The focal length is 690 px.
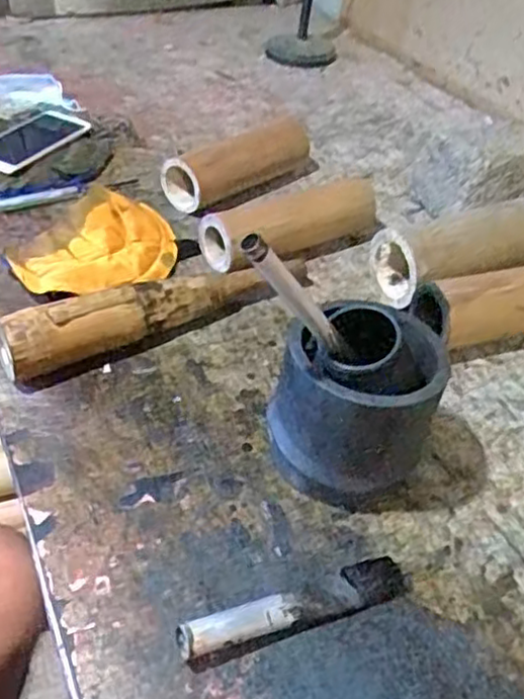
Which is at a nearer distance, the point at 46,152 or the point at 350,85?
the point at 46,152

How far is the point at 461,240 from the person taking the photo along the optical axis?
61.6cm

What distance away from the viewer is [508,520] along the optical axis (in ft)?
1.566

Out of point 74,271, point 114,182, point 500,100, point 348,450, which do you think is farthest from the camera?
point 500,100

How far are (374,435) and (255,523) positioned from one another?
99 mm

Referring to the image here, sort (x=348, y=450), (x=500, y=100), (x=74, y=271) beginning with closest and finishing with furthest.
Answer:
(x=348, y=450) → (x=74, y=271) → (x=500, y=100)

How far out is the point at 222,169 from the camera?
0.708m

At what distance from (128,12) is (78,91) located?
32.7 centimetres

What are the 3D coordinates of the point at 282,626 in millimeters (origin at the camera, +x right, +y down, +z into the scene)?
(12, 158, 391)

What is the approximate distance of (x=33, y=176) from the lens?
0.735m

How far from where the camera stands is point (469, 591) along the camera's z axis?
1.426 ft

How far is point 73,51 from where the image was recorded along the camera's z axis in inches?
39.86

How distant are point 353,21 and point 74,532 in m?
1.036

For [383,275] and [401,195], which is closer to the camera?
[383,275]

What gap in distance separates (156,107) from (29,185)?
24.5 centimetres

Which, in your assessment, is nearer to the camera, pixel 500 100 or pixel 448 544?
pixel 448 544

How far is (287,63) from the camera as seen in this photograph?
1070 mm

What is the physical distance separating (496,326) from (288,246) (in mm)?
200

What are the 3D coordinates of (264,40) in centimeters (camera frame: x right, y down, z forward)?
(0.3, -49.4, 113.0)

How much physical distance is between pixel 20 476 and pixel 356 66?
85.0 cm

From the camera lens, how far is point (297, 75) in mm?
1035

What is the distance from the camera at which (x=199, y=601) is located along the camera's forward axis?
0.408 m

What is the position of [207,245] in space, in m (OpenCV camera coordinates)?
(-0.051, -0.097, 0.651)
